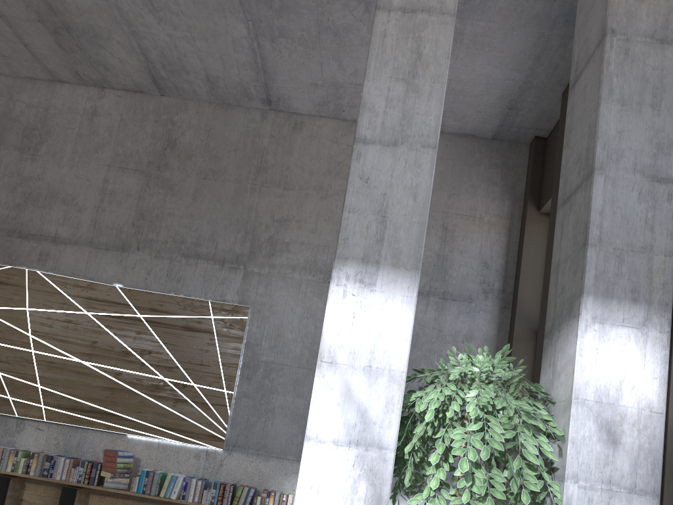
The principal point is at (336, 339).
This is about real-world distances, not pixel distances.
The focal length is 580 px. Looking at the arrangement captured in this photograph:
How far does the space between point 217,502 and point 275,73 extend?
4.31m

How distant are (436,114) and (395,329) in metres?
1.08

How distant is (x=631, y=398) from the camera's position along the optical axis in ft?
8.34

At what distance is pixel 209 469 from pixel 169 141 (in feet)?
12.0

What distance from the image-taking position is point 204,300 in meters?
6.16

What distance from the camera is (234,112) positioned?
6.55 metres

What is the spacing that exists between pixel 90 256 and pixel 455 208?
403 centimetres

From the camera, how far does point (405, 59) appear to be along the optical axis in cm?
285

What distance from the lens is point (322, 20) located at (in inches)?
196

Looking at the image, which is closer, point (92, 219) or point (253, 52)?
point (253, 52)

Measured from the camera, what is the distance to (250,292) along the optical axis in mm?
6188

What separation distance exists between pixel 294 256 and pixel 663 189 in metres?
4.07

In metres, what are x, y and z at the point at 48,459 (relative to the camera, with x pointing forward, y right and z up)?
(5.68, -2.83, -1.18)

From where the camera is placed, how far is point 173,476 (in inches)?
220

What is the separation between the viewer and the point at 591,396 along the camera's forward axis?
2549 mm

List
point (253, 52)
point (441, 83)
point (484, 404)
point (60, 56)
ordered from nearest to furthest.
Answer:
1. point (484, 404)
2. point (441, 83)
3. point (253, 52)
4. point (60, 56)

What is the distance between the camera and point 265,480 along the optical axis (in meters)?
5.85

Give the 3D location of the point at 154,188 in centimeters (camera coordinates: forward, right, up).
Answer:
(642, -202, 168)

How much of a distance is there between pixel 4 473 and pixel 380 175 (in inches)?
195

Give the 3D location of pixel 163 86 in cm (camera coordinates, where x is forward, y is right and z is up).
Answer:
(641, -192, 281)

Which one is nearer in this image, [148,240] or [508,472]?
[508,472]

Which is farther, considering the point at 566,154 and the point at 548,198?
the point at 548,198

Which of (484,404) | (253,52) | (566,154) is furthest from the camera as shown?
(253,52)
